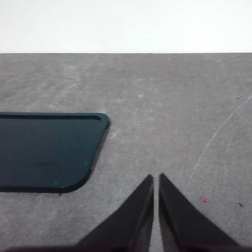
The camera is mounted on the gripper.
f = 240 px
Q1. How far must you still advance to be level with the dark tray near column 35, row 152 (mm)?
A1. 180

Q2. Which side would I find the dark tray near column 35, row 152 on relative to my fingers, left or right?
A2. left

